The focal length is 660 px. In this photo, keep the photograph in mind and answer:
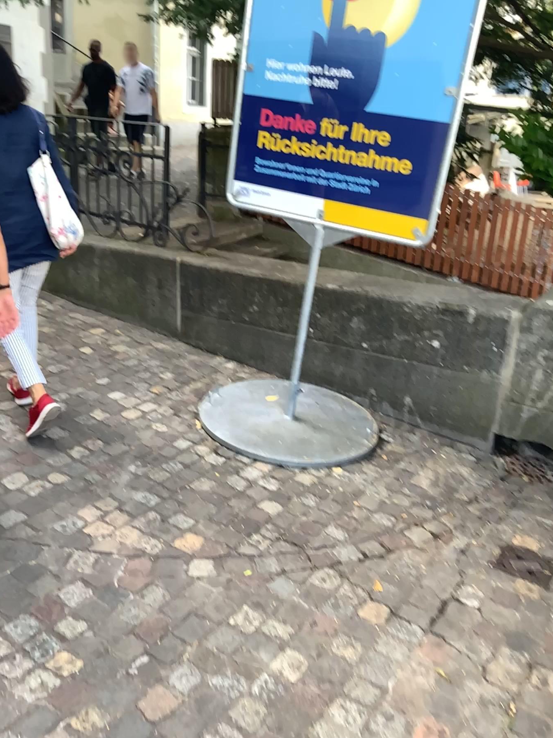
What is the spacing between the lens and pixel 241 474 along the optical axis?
289 centimetres

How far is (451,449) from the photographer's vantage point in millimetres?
3396

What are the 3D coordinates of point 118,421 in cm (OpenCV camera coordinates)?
(-77, 26, 319)

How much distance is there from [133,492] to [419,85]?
6.68 feet

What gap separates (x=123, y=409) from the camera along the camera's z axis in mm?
3318

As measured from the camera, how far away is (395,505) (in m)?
2.80

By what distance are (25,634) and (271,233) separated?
3.16 meters

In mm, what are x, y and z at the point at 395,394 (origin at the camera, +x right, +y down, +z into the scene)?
(664, 140, 3671)

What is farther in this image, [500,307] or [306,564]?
[500,307]

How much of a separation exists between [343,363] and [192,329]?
1080 mm

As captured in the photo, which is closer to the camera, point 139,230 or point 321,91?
point 321,91

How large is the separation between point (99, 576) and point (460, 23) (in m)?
2.44

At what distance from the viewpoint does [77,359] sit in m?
3.82

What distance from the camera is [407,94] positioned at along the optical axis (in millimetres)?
2730

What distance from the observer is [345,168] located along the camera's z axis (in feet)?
9.68

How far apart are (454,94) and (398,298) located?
113cm

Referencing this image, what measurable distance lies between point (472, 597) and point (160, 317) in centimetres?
281

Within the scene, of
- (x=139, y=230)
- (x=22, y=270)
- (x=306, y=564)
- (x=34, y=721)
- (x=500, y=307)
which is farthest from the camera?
(x=139, y=230)

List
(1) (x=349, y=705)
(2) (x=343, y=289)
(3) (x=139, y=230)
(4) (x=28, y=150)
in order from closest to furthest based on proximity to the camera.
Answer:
(1) (x=349, y=705) < (4) (x=28, y=150) < (2) (x=343, y=289) < (3) (x=139, y=230)

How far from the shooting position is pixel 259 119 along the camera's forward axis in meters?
3.11

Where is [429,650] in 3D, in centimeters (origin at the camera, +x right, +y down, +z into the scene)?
(46, 85, 199)

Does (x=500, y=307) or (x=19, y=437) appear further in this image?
(x=500, y=307)

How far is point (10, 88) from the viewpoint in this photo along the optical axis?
9.00 ft
